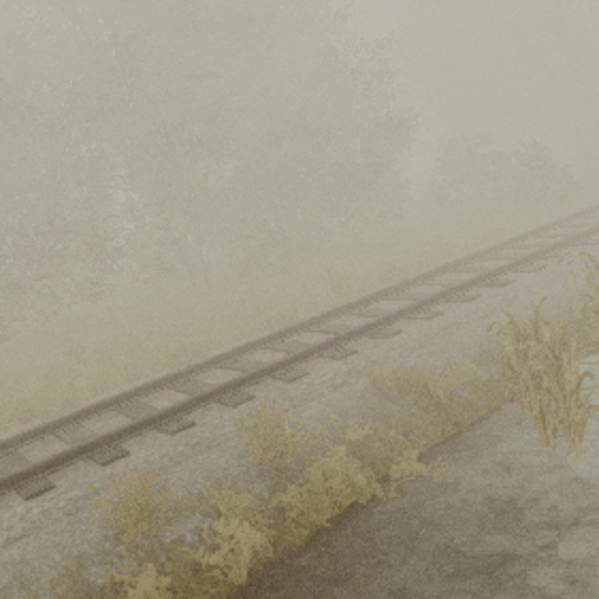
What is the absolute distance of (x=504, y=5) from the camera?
34998 millimetres

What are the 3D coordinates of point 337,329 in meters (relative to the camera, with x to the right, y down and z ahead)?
(0.61, 0.52, 12.22)

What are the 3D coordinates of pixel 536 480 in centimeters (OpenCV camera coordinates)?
(245, 192, 757)

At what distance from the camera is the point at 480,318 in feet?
38.3

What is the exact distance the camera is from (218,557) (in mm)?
6358

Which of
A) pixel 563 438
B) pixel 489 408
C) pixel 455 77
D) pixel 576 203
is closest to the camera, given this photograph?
pixel 563 438

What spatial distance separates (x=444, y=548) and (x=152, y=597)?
2.76 m

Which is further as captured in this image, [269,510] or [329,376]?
[329,376]

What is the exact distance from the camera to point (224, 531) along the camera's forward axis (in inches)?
260

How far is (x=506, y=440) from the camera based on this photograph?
339 inches

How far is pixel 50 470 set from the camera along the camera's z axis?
832 centimetres

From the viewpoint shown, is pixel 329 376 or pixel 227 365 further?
pixel 227 365

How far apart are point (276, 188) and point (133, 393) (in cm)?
1460

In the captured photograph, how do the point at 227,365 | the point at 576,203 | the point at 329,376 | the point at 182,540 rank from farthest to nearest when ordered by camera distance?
the point at 576,203, the point at 227,365, the point at 329,376, the point at 182,540

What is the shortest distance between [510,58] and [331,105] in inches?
694

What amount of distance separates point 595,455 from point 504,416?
1489 millimetres

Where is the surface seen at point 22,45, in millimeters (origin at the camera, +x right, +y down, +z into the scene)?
(-8996, -8188, 21074)

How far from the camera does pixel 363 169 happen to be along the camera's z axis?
73.8ft

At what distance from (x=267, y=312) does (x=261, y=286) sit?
450cm

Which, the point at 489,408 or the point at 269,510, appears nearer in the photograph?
the point at 269,510

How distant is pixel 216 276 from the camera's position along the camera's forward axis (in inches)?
982

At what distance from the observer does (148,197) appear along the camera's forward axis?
20.3 metres
